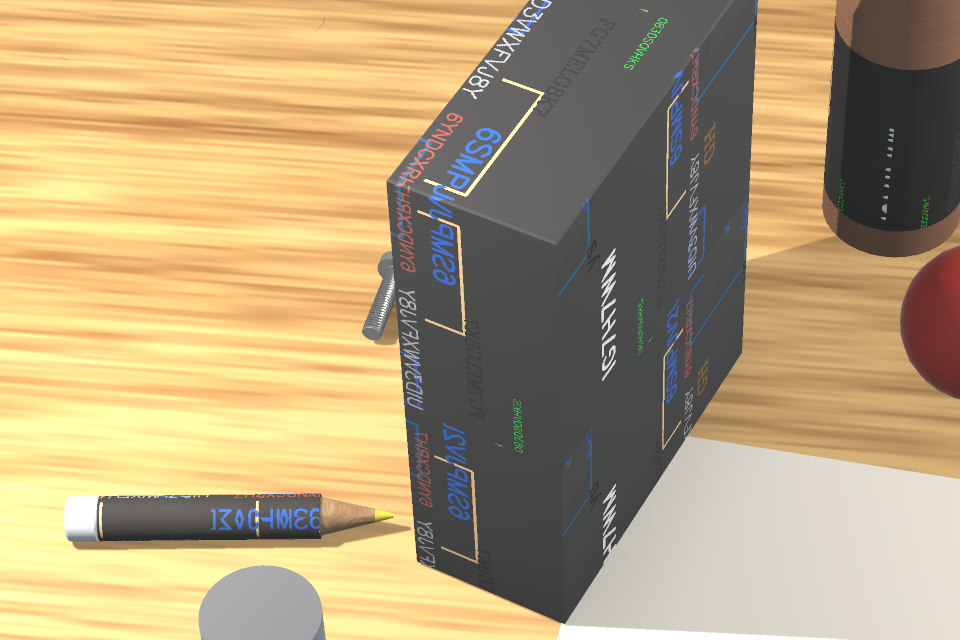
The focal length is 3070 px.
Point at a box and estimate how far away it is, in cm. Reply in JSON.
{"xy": [570, 282], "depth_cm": 98.2}
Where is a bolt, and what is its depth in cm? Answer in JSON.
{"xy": [381, 300], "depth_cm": 120.2}
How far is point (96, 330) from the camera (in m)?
1.211
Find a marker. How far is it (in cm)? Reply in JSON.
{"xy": [211, 517], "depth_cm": 112.7}
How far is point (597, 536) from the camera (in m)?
1.104
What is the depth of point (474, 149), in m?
0.986
